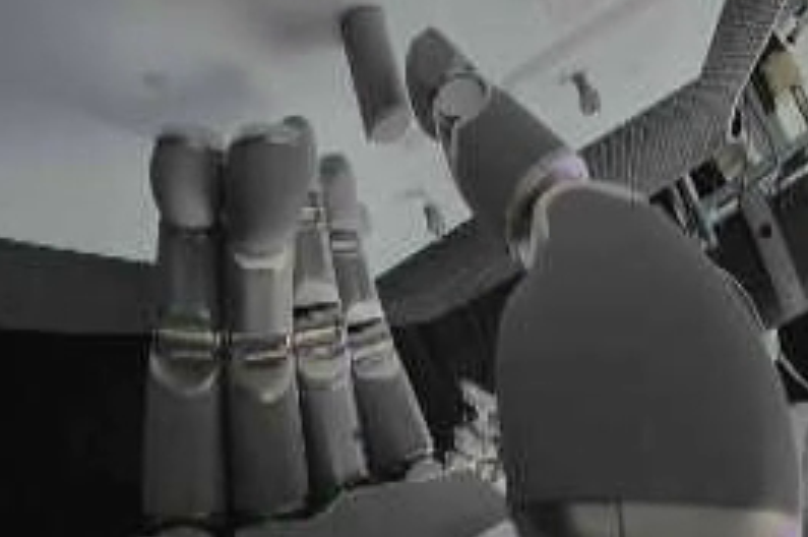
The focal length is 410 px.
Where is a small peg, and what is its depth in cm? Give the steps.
Pixel: (376, 71)
Edge pixels: (355, 6), (393, 141)
Span in pixels = sqrt((393 - 355)^2 + (141 - 6)^2) = 140 px
Physical span ≈ 4.3 cm
Distance = focal length * physical span / span in pixels = 410 * 4.3 / 140 = 12.6 cm
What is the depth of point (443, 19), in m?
0.17
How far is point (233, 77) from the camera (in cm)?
13.5
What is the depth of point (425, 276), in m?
0.54
